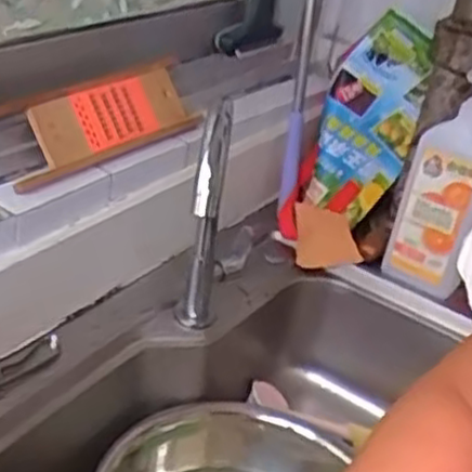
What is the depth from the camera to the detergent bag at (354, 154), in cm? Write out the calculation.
Edges: (407, 16), (305, 269)
Actual size parallel to the image plane ≈ 40.6 cm
Size in pixels = √((407 - 305)² + (269 - 16)²) = 273 px
Focal length ≈ 790 px
Depth = focal length × actual size / size in pixels = 790 × 40.6 / 273 = 117.5 cm
